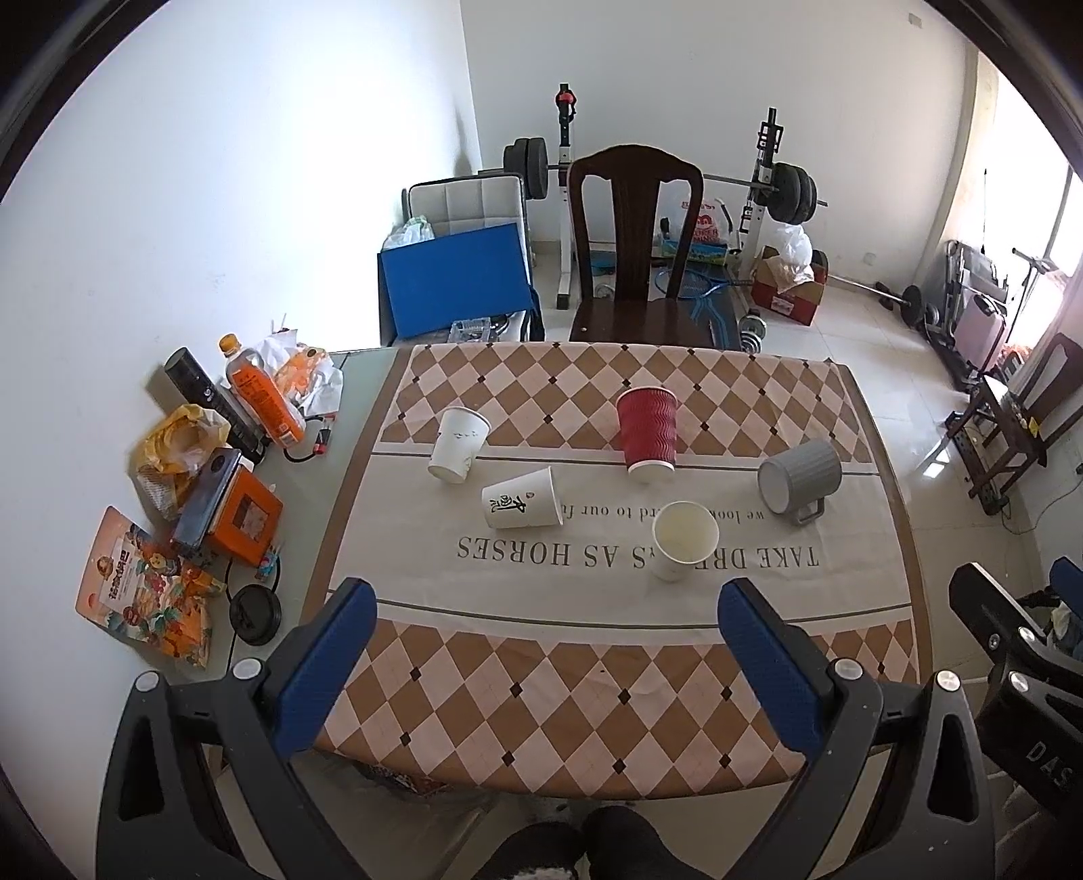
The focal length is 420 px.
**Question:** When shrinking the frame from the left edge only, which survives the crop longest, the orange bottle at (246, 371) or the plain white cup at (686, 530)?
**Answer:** The plain white cup.

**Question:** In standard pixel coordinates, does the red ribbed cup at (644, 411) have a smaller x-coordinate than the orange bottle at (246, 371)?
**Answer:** No.

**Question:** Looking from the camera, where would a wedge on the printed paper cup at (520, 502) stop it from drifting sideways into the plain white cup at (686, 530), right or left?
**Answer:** Right.

